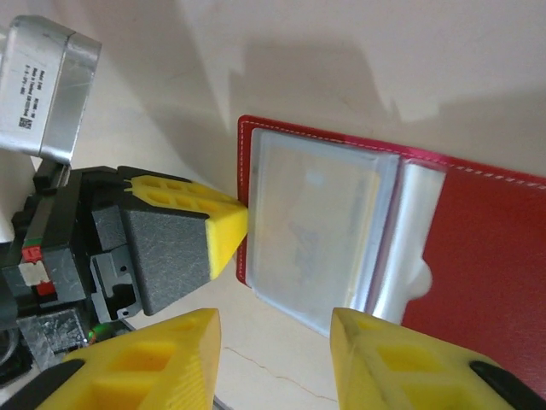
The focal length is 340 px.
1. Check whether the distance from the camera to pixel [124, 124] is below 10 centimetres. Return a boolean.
false
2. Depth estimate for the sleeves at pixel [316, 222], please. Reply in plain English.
Measured from the camera, the sleeves at pixel [316, 222] is 16 centimetres away.
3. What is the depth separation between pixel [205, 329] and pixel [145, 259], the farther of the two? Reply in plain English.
Along the optical axis, pixel [145, 259] is offset behind pixel [205, 329] by 7 centimetres.
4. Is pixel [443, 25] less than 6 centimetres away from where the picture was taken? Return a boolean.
false
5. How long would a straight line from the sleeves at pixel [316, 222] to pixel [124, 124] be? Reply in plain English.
As the crow flies, the sleeves at pixel [316, 222] to pixel [124, 124] is 17 centimetres.
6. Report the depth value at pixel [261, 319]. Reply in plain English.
The distance between the lens and pixel [261, 319] is 22 centimetres.
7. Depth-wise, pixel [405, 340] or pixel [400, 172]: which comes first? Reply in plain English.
Between pixel [405, 340] and pixel [400, 172], the one more in the foreground is pixel [405, 340].
